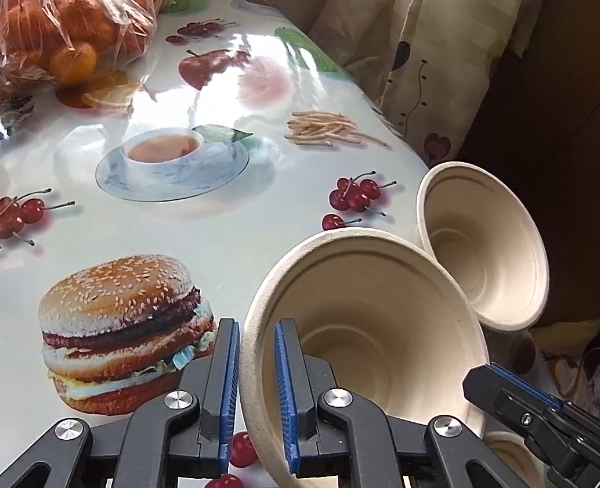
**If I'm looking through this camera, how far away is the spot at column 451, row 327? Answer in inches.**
Close to 6.8 in.

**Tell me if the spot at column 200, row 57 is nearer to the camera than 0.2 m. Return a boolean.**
false

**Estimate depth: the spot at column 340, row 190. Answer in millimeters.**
Somewhere near 273 mm.

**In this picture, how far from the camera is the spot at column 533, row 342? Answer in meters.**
Depth: 0.272 m.

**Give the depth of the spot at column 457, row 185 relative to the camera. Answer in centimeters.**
Somewhere near 25.8 cm.

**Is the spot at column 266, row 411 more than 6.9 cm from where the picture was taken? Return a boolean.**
true

